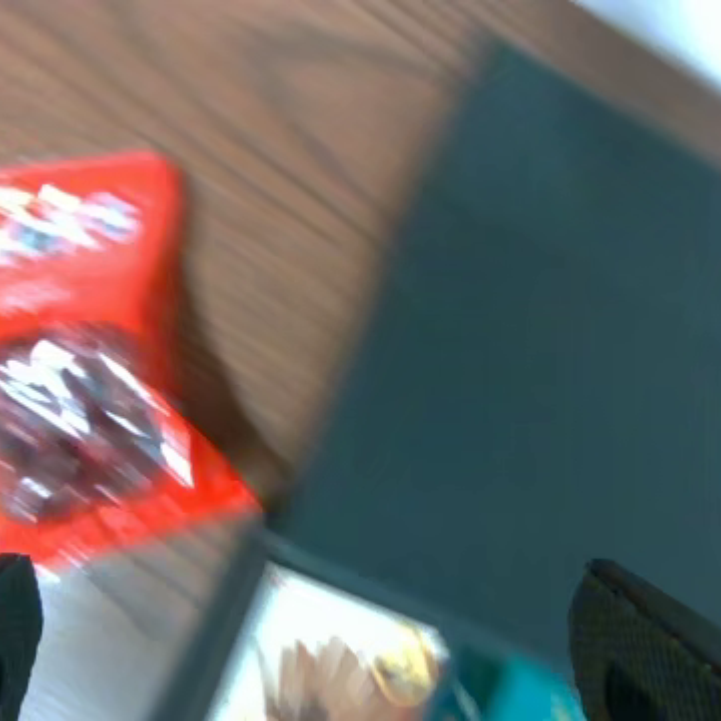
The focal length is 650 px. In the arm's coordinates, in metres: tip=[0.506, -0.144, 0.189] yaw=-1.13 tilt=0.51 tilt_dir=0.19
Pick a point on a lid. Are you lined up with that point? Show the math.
Lid: at (545, 437)
Spot straight below the gripper: (235, 454)
Error right in the image ≈ 0.121 m
Error up in the image ≈ 0.011 m
Image right, in the arm's axes = (cos(yaw), sin(yaw)) = (cos(-1.13), sin(-1.13)) = (0.427, -0.904)
Image up, in the arm's axes = (-sin(yaw), cos(yaw)) = (0.904, 0.427)
Move = error right × image right + error up × image up = 0.121 × (0.427, -0.904) + 0.011 × (0.904, 0.427) = (0.062, -0.105) m
Goal = tip + move = (0.506, -0.144) + (0.062, -0.105) = (0.568, -0.249) m
Length of the move = √(0.062² + (-0.105)²) = 0.122 m
Lined up (within 0.02 m)? 0.122 ≥ 0.02, so no
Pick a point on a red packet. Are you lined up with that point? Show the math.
Red packet: at (35, 243)
Spot straight below the gripper: (235, 454)
Error right in the image ≈ -0.083 m
Error up in the image ≈ 0.088 m
Image right, in the arm's axes = (cos(yaw), sin(yaw)) = (cos(-1.13), sin(-1.13)) = (0.427, -0.904)
Image up, in the arm's axes = (-sin(yaw), cos(yaw)) = (0.904, 0.427)
Move = error right × image right + error up × image up = -0.083 × (0.427, -0.904) + 0.088 × (0.904, 0.427) = (0.044, 0.113) m
Goal = tip + move = (0.506, -0.144) + (0.044, 0.113) = (0.550, -0.031) m
Length of the move = √(0.044² + 0.113²) = 0.121 m
Lined up (within 0.02 m)? 0.121 ≥ 0.02, so no
